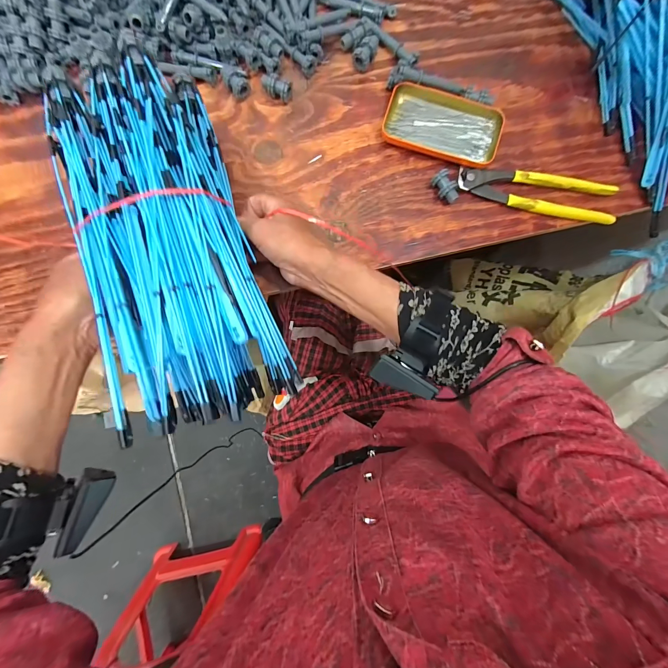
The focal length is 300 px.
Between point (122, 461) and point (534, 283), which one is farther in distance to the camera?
point (122, 461)

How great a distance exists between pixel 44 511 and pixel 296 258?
12.38 inches

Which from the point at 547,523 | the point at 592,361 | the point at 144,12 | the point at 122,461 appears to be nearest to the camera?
the point at 547,523

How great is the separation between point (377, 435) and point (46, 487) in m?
0.370

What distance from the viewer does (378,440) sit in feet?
1.473

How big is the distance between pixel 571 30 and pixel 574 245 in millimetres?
643

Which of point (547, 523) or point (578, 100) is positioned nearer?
point (547, 523)

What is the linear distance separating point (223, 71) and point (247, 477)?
3.866 ft

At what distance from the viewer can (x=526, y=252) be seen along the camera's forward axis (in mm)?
1052

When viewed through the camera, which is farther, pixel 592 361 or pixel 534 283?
pixel 534 283

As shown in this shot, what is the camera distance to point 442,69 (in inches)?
16.35

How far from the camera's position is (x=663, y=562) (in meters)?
0.141

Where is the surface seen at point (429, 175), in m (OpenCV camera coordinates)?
(0.125, -0.208, 0.399)

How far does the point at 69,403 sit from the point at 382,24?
0.592m

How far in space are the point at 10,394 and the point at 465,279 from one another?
3.067 feet

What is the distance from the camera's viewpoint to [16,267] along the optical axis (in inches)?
15.47

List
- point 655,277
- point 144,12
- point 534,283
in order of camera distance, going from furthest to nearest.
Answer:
point 534,283 → point 655,277 → point 144,12

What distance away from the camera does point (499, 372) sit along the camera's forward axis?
10.42 inches

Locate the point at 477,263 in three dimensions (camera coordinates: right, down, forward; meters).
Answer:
(0.416, -0.202, 0.878)

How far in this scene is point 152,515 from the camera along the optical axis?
1198mm

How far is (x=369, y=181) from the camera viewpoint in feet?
1.302

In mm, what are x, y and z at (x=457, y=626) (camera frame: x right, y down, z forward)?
(59, 140, 146)

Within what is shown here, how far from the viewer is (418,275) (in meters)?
1.033
